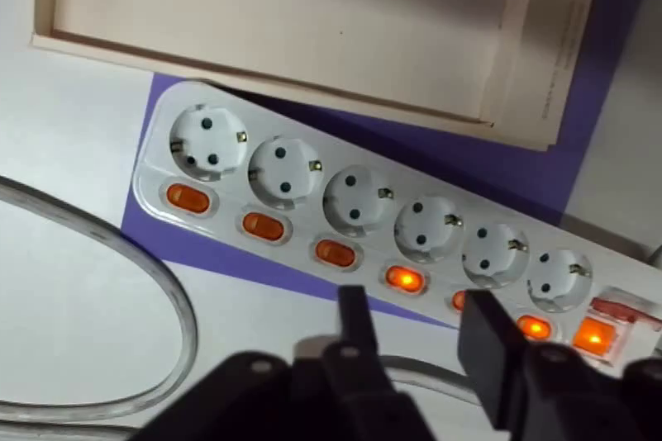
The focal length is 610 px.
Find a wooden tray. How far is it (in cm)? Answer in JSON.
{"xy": [540, 59], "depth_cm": 33.0}
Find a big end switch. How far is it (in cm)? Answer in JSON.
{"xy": [594, 337], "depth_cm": 36.0}
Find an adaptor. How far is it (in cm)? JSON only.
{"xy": [383, 236], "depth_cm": 33.1}
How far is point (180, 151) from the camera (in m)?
0.325
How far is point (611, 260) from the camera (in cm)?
34.5
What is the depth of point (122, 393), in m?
0.379
